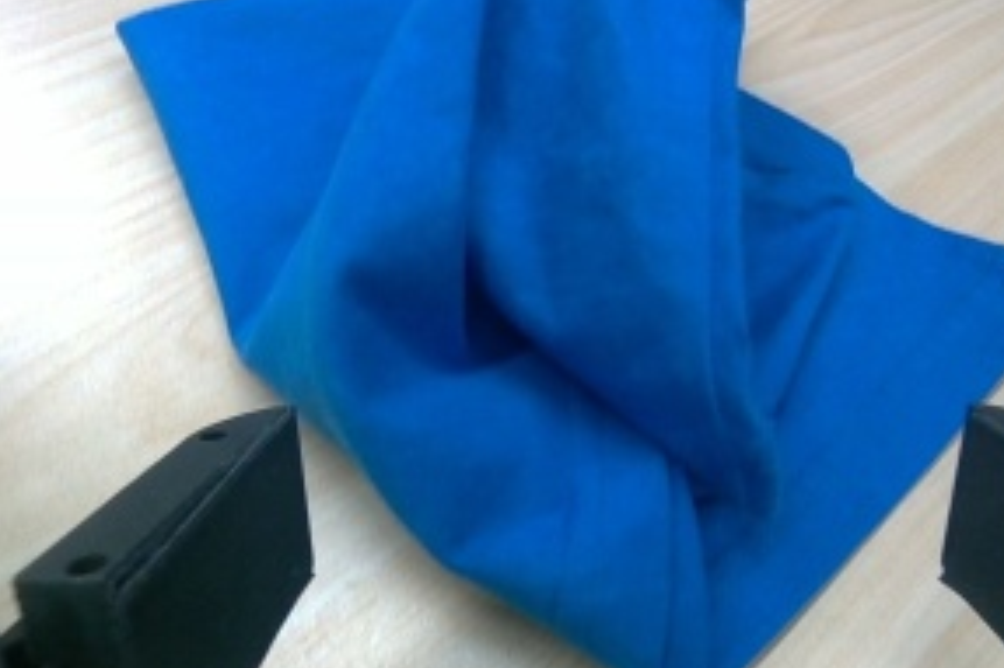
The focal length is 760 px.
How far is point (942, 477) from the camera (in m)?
0.169
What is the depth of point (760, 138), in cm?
20.1
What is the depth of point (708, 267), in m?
0.127
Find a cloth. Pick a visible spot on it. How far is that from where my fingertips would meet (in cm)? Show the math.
Where the fingertips would meet: pixel (631, 435), depth: about 11.4 cm
Cloth: pixel (578, 295), depth: about 13.7 cm
Forward = object depth - fingertip depth = 13.7 - 11.4 = 2.3 cm
Right of the fingertips: about -0.7 cm
Down from the fingertips: about -2.4 cm
Total distance = sqrt(forward^2 + right^2 + down^2) = sqrt(2.3^2 + (-0.7)^2 + (-2.4)^2) = 3.4 cm
